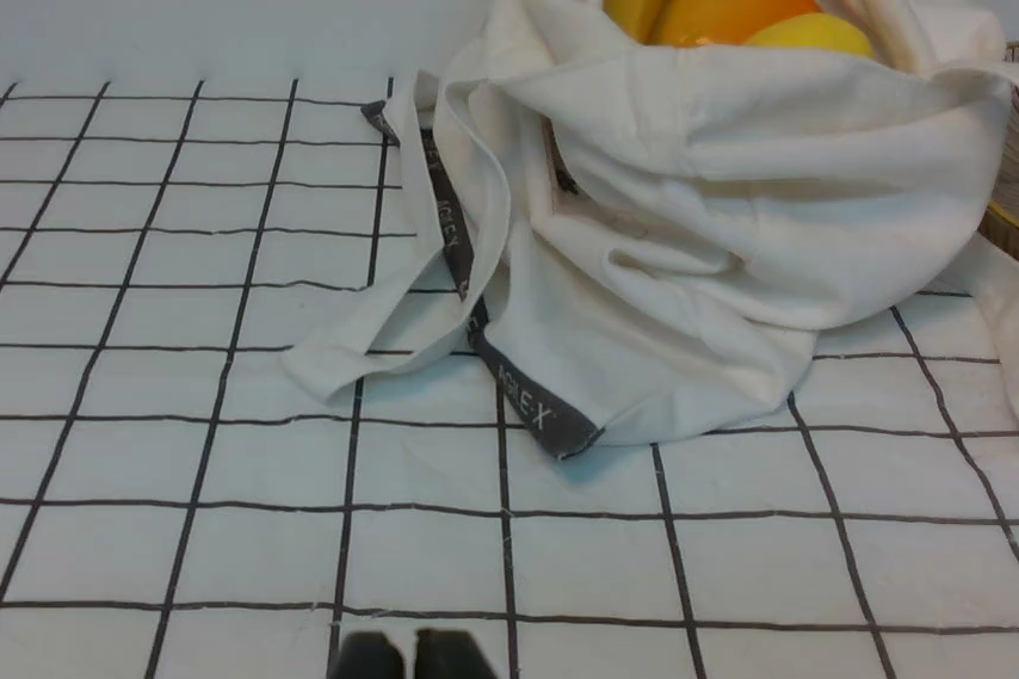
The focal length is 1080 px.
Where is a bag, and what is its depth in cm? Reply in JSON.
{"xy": [780, 171], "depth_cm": 34.0}
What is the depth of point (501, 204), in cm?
38.0
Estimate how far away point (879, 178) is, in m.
0.35
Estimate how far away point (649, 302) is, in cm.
35.8
